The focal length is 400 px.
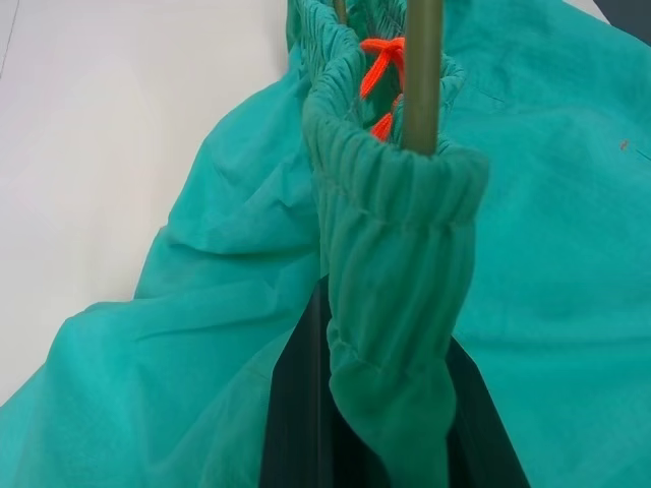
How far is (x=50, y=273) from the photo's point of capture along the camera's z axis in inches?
8.07

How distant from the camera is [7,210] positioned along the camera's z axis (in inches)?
9.02

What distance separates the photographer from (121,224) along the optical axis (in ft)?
0.68

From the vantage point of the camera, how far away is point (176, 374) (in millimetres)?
130

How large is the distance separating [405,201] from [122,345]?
12.2 centimetres

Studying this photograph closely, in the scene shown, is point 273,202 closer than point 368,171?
No

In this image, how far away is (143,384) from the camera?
12.8 centimetres

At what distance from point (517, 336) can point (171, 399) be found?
0.11 metres

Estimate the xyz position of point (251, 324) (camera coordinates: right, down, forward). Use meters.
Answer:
(-0.025, 0.027, 0.137)

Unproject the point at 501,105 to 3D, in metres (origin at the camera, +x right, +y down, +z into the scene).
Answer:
(0.081, -0.064, 0.183)

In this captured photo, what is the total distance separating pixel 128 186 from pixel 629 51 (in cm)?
24.9

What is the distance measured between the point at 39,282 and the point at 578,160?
0.841 feet

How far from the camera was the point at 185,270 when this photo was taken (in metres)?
0.15

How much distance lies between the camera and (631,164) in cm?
14.9

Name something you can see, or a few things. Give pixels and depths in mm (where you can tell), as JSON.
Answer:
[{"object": "gathered waistband", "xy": [391, 203], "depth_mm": 53}, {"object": "orange cord", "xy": [380, 66]}]

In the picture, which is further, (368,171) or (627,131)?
(627,131)

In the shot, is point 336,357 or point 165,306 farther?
point 165,306

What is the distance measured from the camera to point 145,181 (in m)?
0.22
